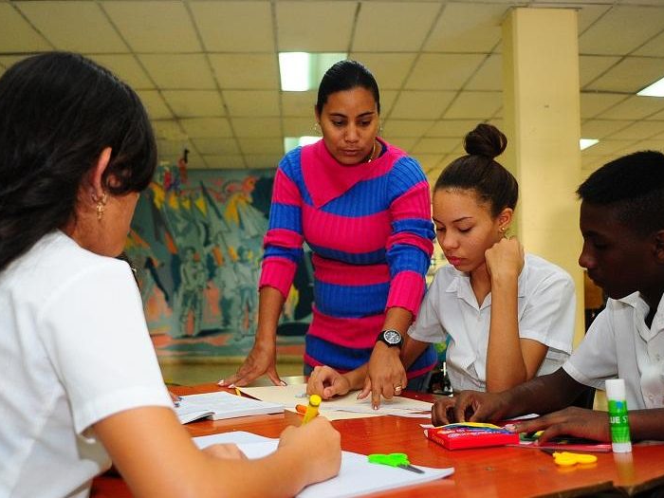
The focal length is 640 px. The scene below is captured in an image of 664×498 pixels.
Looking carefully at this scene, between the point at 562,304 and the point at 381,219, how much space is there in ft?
1.75

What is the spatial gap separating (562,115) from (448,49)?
3.08ft

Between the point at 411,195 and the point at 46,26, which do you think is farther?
the point at 46,26

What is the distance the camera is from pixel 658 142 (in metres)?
7.17

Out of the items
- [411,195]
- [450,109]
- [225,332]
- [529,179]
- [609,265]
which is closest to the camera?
[609,265]

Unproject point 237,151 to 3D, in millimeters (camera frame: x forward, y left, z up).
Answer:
(7437, 1091, 1129)

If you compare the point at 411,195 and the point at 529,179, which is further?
the point at 529,179

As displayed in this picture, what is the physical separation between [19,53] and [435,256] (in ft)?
19.5

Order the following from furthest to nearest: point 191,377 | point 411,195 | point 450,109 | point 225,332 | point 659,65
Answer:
1. point 225,332
2. point 191,377
3. point 450,109
4. point 659,65
5. point 411,195

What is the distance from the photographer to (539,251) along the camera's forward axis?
3986 mm

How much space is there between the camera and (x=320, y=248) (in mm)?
1896

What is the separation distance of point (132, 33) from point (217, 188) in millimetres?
4387

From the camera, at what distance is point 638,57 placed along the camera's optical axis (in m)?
4.73

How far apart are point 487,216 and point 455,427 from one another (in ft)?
2.50

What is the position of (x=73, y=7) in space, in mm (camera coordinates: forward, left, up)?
(3771, 1520, 1422)

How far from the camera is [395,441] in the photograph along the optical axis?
1.10m

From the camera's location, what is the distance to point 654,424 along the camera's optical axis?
101 centimetres

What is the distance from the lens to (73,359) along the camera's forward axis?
24.1 inches

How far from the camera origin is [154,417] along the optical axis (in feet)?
2.01

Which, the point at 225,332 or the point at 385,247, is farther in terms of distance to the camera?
the point at 225,332

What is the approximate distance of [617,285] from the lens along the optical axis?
51.9 inches

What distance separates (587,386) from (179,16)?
3.37m

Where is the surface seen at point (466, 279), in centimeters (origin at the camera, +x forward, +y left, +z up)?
(182, -38, -9)
